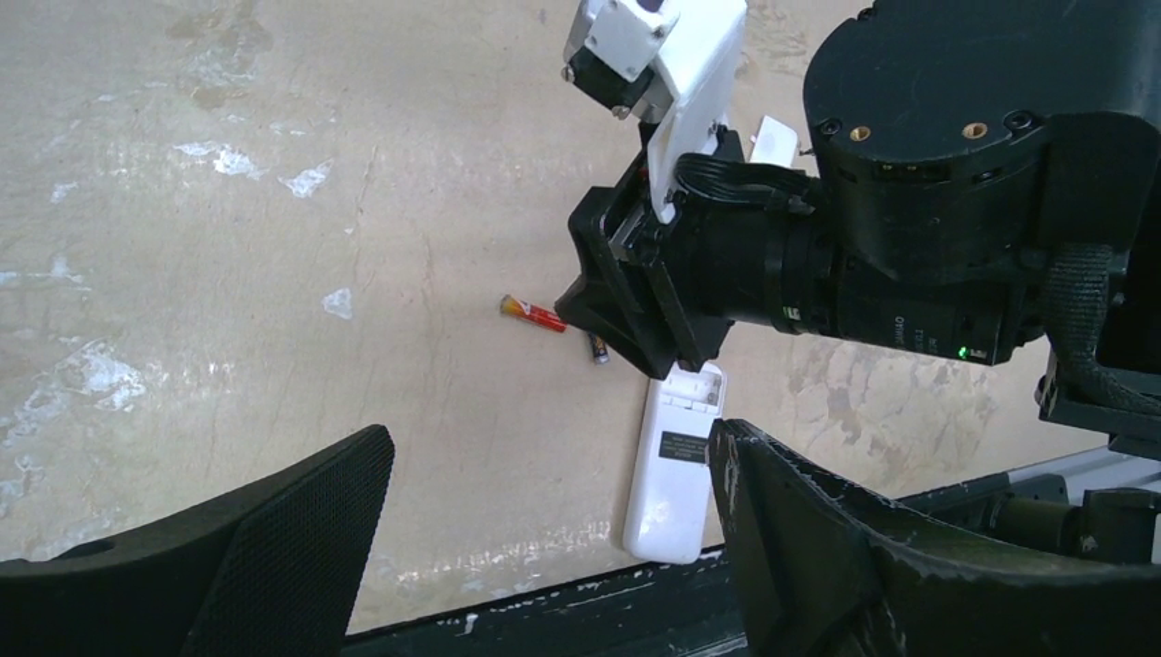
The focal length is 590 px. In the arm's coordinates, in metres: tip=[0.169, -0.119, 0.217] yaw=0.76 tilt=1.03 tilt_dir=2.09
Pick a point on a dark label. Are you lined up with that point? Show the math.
Dark label: pixel (683, 448)
Going straight down, the gripper lands at: (436, 422)
Error right in the picture ≈ 0.157 m
Error up in the picture ≈ -0.017 m
Picture right, in the arm's axes = (cos(yaw), sin(yaw)) = (cos(0.76), sin(0.76)) = (0.725, 0.689)
Picture up, in the arm's axes = (-sin(yaw), cos(yaw)) = (-0.689, 0.725)
Move = error right · picture right + error up · picture up = 0.157 · (0.725, 0.689) + (-0.017) · (-0.689, 0.725) = (0.126, 0.096) m
Goal = tip + move = (0.169, -0.119) + (0.126, 0.096) = (0.295, -0.023) m
Length of the move = √(0.126² + 0.096²) = 0.158 m
Lined up (within 0.02 m)? 0.158 ≥ 0.02, so no
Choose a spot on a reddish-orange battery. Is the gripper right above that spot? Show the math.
Reddish-orange battery: pixel (514, 307)
Going straight down, the gripper lands at: (436, 422)
Error right in the picture ≈ 0.043 m
Error up in the picture ≈ 0.070 m
Picture right, in the arm's axes = (cos(yaw), sin(yaw)) = (cos(0.76), sin(0.76)) = (0.725, 0.689)
Picture up, in the arm's axes = (-sin(yaw), cos(yaw)) = (-0.689, 0.725)
Move = error right · picture right + error up · picture up = 0.043 · (0.725, 0.689) + 0.070 · (-0.689, 0.725) = (-0.017, 0.080) m
Goal = tip + move = (0.169, -0.119) + (-0.017, 0.080) = (0.152, -0.039) m
Length of the move = √((-0.017)² + 0.080²) = 0.082 m
Lined up (within 0.02 m)? 0.082 ≥ 0.02, so no
